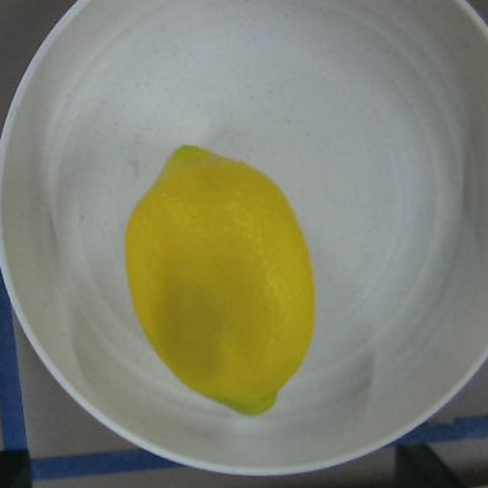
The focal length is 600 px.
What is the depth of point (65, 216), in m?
0.232
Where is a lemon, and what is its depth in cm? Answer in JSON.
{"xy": [218, 260], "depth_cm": 18.3}
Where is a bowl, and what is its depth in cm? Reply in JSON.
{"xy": [318, 58], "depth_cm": 23.1}
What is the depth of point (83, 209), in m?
0.234
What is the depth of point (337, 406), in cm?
23.9
